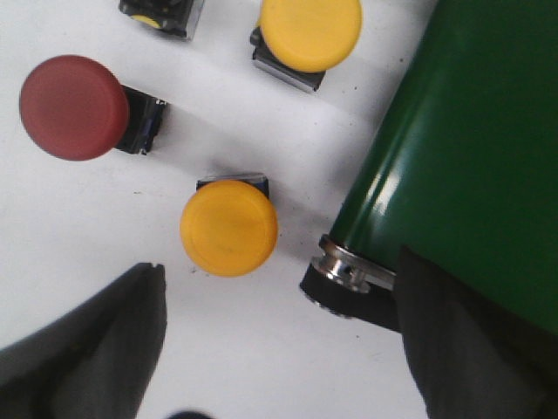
The spot at pixel (20,297) nearer to the lens than the spot at pixel (53,364)? Reply YES or NO. Answer: NO.
checking depth order, the spot at pixel (489,370) or the spot at pixel (467,52) nearer the camera? Tell me briefly. Answer: The spot at pixel (489,370) sits closer.
Next: the spot at pixel (530,401) or the spot at pixel (464,99), which is closer to the camera? Tell me briefly. Answer: The spot at pixel (530,401).
From the camera, how far is the spot at pixel (146,189)? No need to be exact. Tell me briefly. Answer: Estimated at 24 centimetres.
The spot at pixel (20,297) from the spot at pixel (489,370), distance? No need to be exact. Tell me briefly. Answer: I'd say 24 centimetres.
